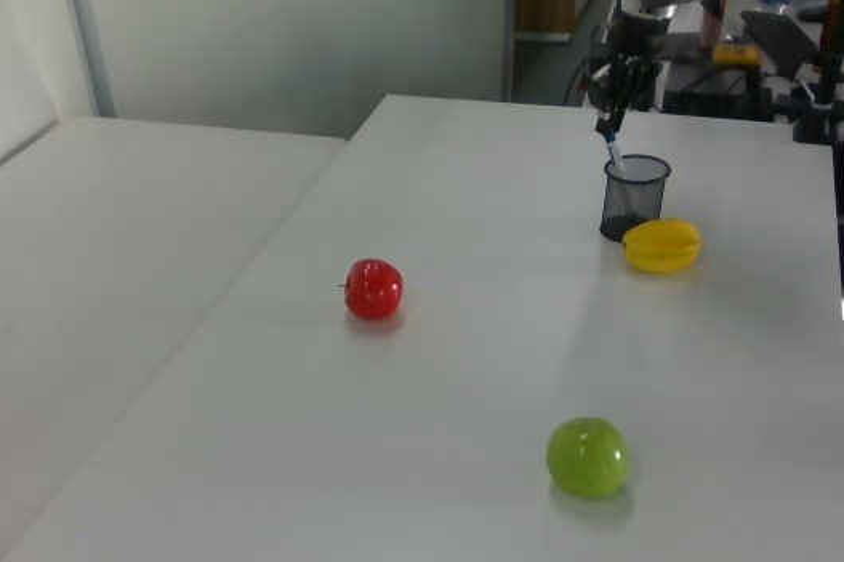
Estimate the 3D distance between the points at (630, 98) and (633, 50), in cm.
9.4
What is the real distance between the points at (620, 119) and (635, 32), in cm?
14.6
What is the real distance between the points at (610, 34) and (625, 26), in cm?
2.7
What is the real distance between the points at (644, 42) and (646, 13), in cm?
4.1
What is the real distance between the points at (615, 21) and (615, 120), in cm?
15.6
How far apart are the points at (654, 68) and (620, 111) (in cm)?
7.1
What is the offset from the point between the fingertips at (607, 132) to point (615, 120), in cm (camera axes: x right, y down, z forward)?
0.9, -1.4, -0.8
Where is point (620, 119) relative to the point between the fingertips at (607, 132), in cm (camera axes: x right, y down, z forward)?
1.4, -1.4, -1.6
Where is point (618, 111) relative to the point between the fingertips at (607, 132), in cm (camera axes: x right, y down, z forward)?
1.1, -2.5, -1.8
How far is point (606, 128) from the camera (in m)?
1.376
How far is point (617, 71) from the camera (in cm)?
130.3
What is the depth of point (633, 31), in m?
1.260
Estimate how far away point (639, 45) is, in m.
1.270
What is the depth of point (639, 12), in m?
1.237
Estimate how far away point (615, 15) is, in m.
1.274
